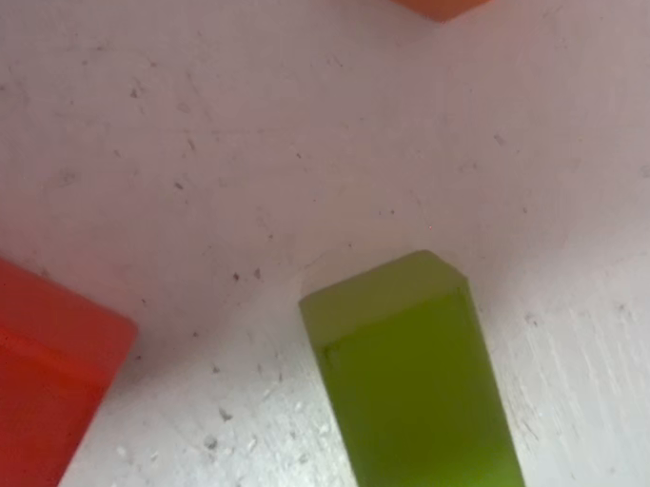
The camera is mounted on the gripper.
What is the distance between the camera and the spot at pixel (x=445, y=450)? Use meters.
0.115
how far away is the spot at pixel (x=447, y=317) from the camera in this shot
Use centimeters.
10.9
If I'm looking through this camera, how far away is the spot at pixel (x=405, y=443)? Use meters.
0.113
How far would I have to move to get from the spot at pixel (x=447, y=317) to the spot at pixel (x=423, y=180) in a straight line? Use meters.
0.036
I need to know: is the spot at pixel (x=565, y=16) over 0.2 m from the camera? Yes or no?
no
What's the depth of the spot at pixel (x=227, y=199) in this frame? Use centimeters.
13.1
